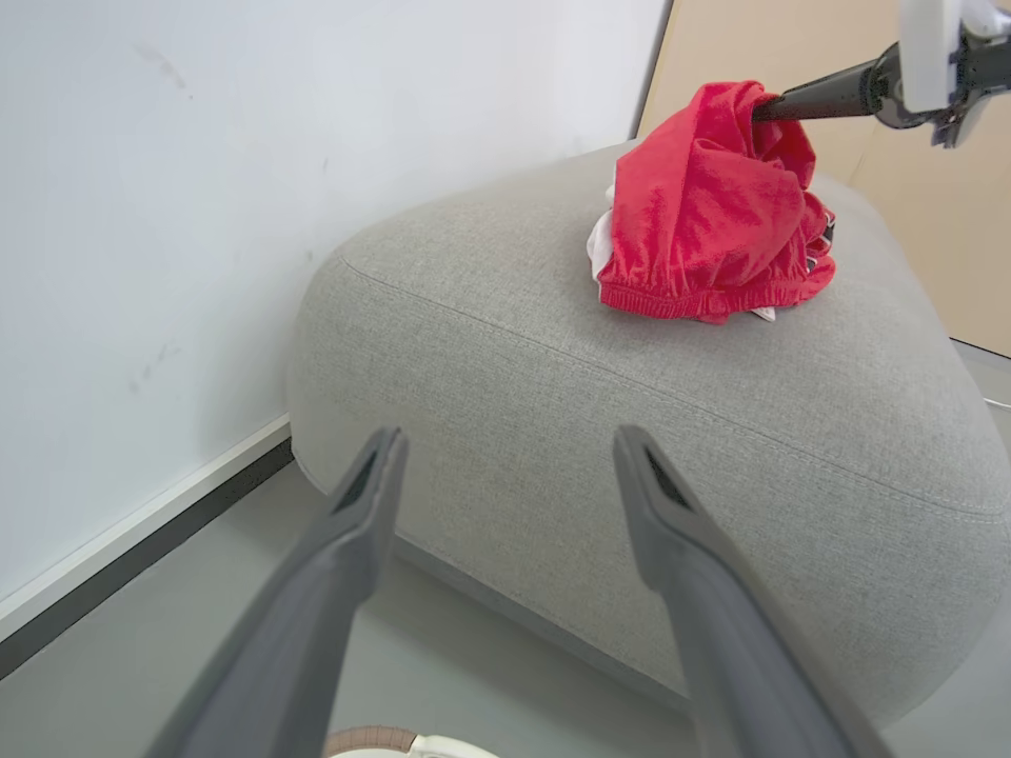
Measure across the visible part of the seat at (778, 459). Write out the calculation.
Physical size: about 51.2 cm
Opposite edges: (369, 228), (1004, 587)
Size in the image = sqrt((1004 - 369)^2 + (587 - 228)^2) = 729 px
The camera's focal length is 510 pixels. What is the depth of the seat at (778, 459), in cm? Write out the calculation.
Depth = focal length * physical size / size in the image = 510 * 51.2 / 729 = 35.8 cm
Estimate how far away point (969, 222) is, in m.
1.19
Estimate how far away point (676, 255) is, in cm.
31.9
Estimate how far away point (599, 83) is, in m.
1.07
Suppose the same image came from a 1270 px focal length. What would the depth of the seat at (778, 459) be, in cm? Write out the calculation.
Depth = focal length * physical size / size in the image = 1270 * 51.2 / 729 = 89.2 cm
